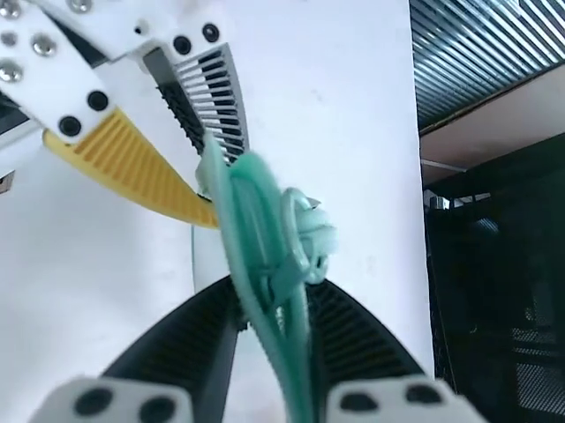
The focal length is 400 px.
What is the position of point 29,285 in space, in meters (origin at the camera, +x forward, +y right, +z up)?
(0.282, -0.185, -0.053)

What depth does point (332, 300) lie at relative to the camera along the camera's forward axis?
116 millimetres

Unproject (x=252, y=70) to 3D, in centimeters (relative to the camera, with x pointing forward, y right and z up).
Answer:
(45.2, -4.3, 16.1)

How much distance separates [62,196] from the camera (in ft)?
1.005

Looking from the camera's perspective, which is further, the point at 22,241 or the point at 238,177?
the point at 22,241

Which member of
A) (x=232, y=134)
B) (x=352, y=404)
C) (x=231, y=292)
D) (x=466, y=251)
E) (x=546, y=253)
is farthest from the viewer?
(x=466, y=251)

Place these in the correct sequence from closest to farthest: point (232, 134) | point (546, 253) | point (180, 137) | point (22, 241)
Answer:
1. point (232, 134)
2. point (22, 241)
3. point (180, 137)
4. point (546, 253)

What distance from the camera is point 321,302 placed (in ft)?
0.376

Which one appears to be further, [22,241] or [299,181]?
[299,181]

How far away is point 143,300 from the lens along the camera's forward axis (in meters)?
0.329

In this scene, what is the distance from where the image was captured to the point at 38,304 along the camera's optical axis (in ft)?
0.932

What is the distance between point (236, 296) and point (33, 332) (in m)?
0.235

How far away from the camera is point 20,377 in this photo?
0.884ft

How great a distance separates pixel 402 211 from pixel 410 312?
5.52 inches

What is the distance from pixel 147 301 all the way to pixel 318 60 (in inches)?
14.53

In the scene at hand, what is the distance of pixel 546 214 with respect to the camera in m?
0.566

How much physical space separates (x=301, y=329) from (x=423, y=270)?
0.506m

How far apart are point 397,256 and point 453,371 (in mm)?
284

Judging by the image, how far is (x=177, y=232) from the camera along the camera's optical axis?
35.8cm

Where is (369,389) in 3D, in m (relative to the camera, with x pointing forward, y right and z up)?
(0.079, 0.015, -0.035)

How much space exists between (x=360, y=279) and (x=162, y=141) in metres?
0.284

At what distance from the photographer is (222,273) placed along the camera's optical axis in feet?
1.242

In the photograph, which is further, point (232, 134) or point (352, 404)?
point (232, 134)
